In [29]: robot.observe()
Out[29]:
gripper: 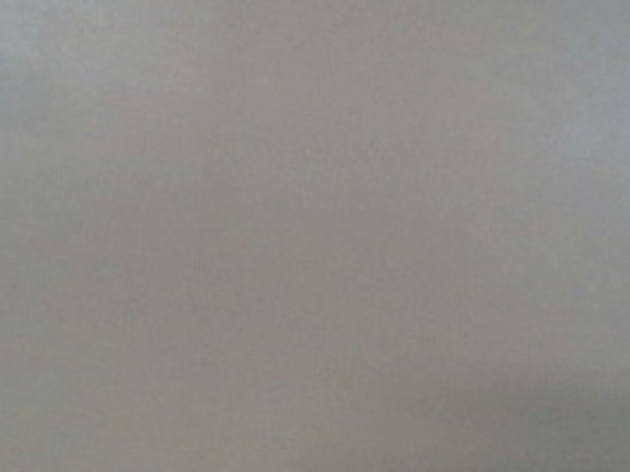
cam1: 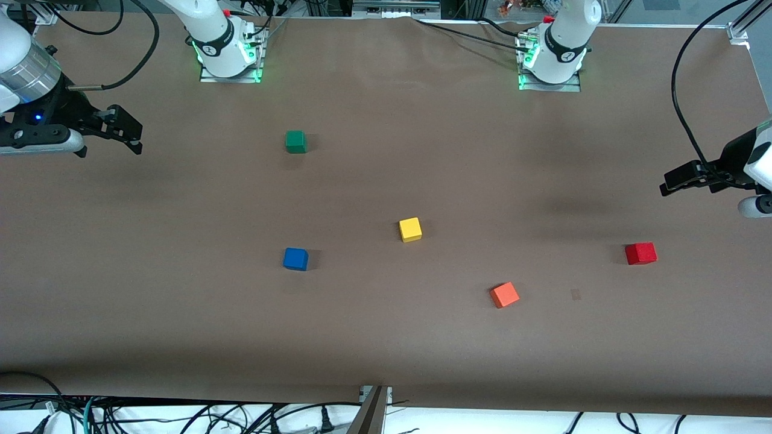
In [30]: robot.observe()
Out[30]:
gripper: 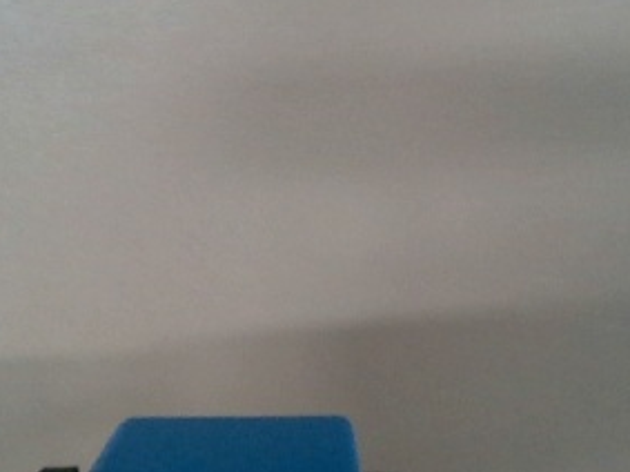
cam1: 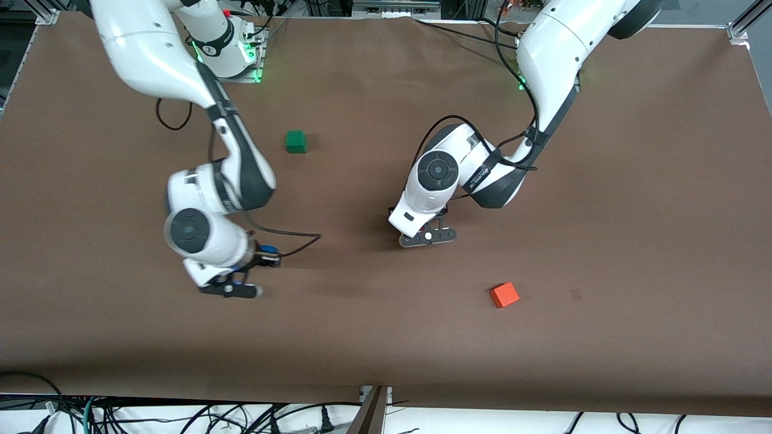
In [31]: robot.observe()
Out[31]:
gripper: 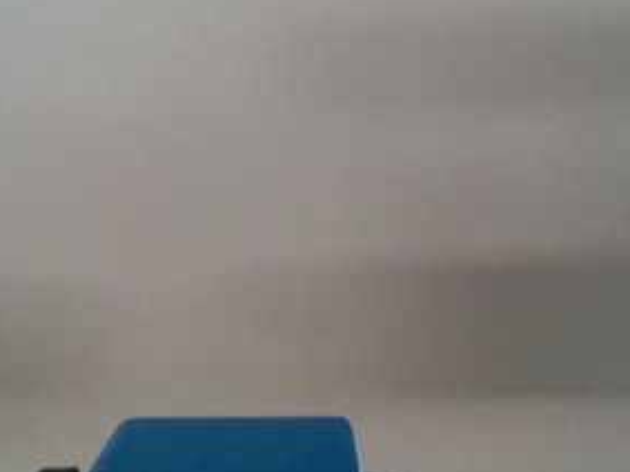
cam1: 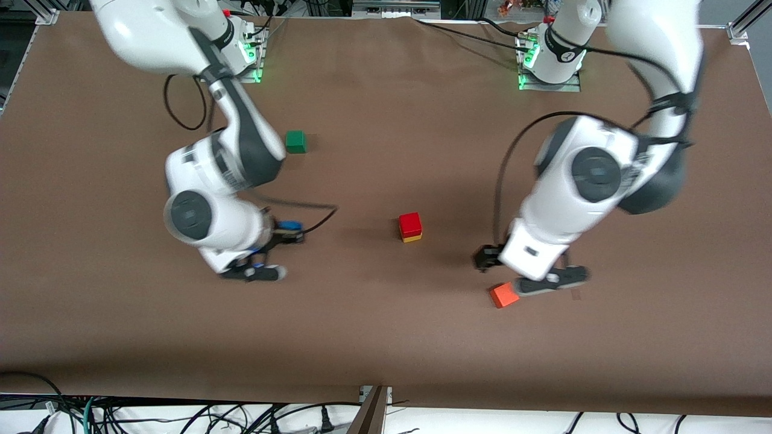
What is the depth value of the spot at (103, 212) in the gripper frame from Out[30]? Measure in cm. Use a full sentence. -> The z-distance from the camera to the spot at (103, 212) in the gripper frame from Out[30] is 25.3 cm.
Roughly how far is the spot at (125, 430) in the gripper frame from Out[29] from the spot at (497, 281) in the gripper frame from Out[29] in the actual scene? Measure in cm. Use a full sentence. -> As the crow flies, the spot at (125, 430) in the gripper frame from Out[29] to the spot at (497, 281) in the gripper frame from Out[29] is 27.5 cm.
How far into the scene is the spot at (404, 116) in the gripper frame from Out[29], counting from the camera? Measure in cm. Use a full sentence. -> Relative to the camera, the spot at (404, 116) in the gripper frame from Out[29] sits at a depth of 58.3 cm.
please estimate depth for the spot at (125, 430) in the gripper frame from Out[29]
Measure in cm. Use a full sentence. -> The spot at (125, 430) in the gripper frame from Out[29] sits 59.0 cm from the camera.
